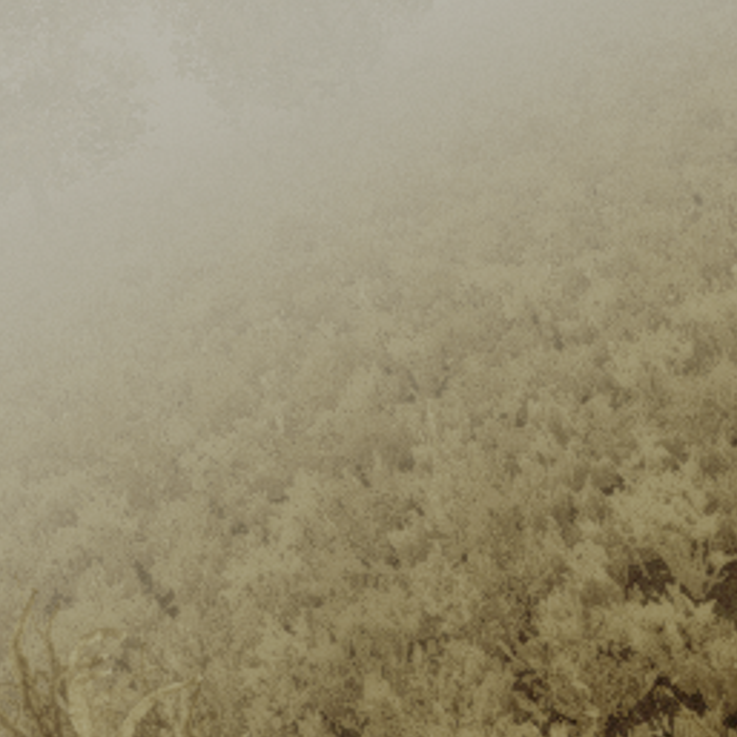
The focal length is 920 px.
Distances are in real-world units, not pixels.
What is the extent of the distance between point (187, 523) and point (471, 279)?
3906mm

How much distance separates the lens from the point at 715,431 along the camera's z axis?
6.51 meters

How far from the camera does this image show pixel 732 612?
17.3 ft

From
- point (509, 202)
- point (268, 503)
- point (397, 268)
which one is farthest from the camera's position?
point (509, 202)

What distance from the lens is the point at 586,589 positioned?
564 cm

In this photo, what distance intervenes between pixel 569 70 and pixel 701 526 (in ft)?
56.1

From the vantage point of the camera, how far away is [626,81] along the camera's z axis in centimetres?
1548

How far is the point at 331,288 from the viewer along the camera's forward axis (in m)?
11.8

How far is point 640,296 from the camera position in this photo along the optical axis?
8.26m

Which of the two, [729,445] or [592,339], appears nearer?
[729,445]

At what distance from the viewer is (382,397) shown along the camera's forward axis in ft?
29.9

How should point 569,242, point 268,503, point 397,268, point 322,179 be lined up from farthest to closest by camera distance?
point 322,179
point 397,268
point 569,242
point 268,503

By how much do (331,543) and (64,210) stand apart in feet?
78.2

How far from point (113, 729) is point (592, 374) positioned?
423 cm

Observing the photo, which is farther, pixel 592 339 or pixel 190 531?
pixel 592 339

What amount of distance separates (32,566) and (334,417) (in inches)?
107

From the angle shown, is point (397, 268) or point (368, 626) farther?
point (397, 268)

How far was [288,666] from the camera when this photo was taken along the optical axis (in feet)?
19.9

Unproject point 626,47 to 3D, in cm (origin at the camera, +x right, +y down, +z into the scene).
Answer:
(603, -745, 1990)

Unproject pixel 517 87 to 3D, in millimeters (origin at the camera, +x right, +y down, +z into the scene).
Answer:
(3497, -6565, 20424)

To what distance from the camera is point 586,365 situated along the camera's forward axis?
297 inches

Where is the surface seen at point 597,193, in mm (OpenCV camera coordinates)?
(3196, -2421, 12249)
